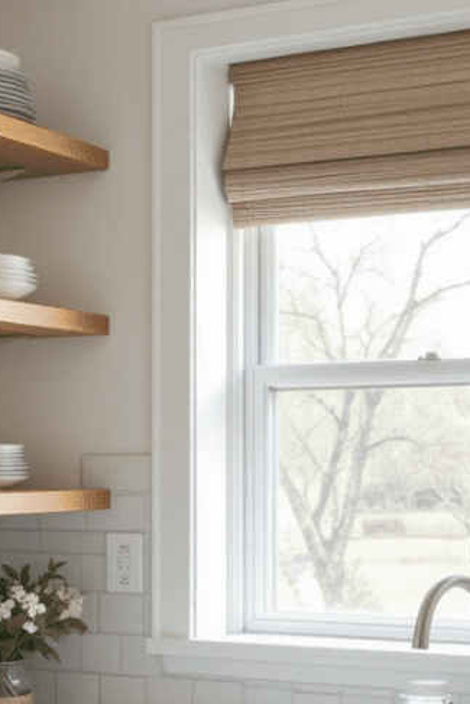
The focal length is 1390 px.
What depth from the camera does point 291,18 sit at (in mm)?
2941

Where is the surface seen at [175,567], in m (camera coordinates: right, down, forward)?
(-0.13, 0.46, 2.96)

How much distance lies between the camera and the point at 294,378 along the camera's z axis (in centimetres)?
305

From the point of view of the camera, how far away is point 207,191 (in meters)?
3.05

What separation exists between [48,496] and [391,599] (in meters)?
0.75

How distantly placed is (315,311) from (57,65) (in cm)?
83

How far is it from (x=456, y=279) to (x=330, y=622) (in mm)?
772

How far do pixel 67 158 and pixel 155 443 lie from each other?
25.1 inches

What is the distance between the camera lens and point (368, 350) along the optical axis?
9.84 ft

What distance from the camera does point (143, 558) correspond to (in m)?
3.01

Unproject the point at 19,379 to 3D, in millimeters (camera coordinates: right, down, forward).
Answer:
(-498, 63, 3185)

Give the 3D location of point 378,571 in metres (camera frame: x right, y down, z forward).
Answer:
(0.30, 0.47, 2.94)

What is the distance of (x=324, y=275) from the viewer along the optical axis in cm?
305

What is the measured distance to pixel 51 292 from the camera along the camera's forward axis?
10.4 feet

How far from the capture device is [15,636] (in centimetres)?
284

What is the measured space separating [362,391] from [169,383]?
413 mm

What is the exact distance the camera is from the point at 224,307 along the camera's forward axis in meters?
3.11

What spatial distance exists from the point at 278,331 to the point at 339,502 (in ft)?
1.33
